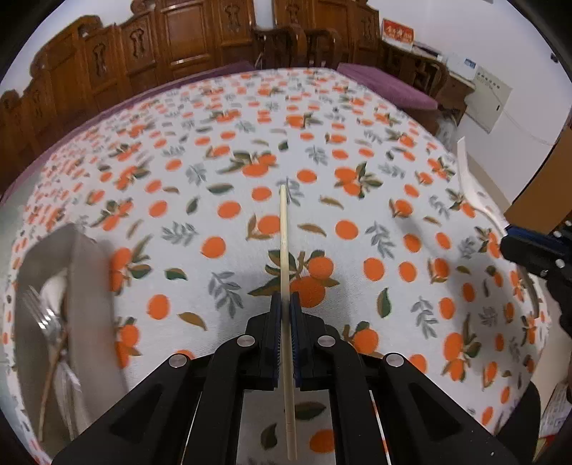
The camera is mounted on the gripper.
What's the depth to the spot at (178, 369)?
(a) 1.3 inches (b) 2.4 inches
(b)
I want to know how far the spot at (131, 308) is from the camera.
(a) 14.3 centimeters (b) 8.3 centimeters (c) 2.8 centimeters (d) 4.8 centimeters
(a)
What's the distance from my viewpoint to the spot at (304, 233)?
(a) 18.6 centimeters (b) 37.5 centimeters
(a)
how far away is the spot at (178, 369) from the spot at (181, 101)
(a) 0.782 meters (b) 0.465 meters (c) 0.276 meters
(b)
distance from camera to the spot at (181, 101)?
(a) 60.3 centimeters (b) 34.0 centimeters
(b)
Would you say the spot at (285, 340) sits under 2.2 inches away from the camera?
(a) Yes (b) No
(b)
